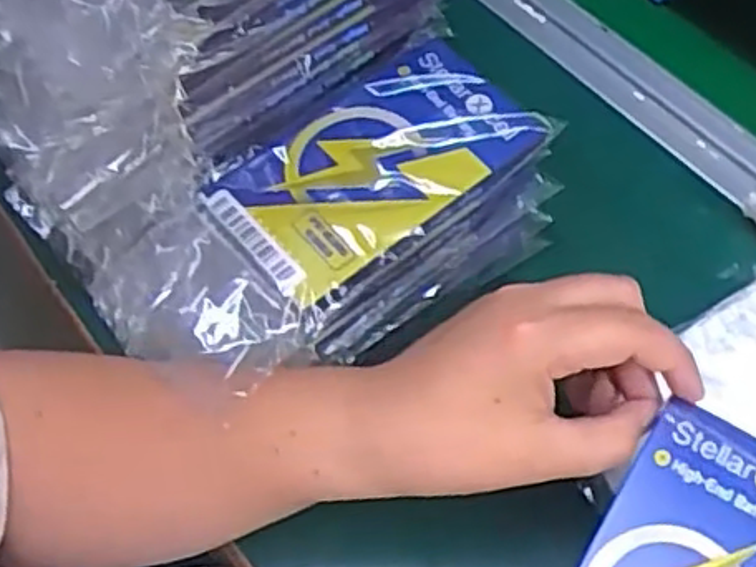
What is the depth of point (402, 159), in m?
0.41
